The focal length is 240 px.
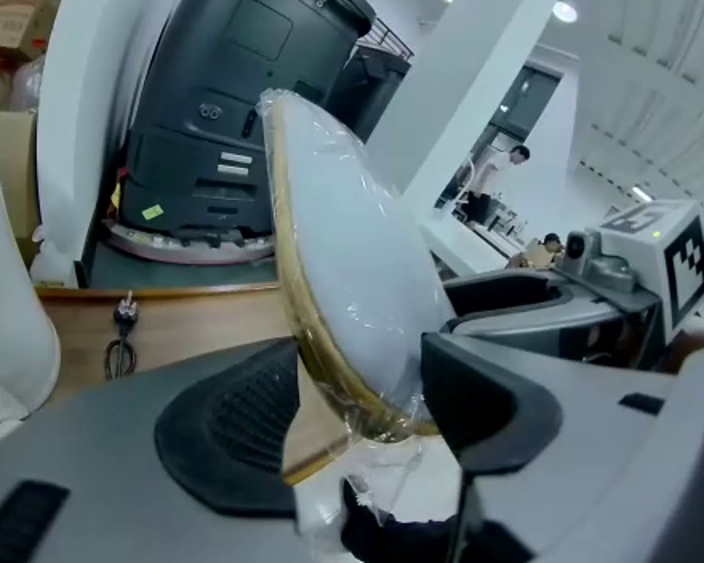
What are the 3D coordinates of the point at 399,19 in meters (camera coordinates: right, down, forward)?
(0.944, -5.279, 3.070)

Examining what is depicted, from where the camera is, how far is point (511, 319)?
0.376 feet

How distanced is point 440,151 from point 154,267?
92.8 centimetres

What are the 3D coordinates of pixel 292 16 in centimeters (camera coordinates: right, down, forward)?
(-16.3, -63.9, 36.4)

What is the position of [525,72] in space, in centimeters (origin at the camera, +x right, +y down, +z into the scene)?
(373.0, -421.6, 313.8)

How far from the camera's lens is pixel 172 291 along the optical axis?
310 mm

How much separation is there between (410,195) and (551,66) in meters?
5.569

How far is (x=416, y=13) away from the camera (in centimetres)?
304.0

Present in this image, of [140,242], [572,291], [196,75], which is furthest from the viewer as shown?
[140,242]

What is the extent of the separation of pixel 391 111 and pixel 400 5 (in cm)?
546.6

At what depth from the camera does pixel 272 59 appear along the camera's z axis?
1.434 ft

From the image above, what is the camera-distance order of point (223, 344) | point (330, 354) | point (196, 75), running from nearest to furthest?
point (330, 354)
point (223, 344)
point (196, 75)

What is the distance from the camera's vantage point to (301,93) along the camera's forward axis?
0.559 meters

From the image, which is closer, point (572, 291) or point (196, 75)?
point (572, 291)

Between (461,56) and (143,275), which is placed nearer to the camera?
(461,56)

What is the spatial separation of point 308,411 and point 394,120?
2.480 feet

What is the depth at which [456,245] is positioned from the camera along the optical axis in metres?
0.859

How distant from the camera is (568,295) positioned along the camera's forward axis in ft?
0.418

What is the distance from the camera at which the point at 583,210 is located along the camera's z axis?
303.5 cm

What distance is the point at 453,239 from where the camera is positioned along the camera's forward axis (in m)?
0.897

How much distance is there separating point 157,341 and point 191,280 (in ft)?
1.708

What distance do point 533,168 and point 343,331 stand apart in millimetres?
5025
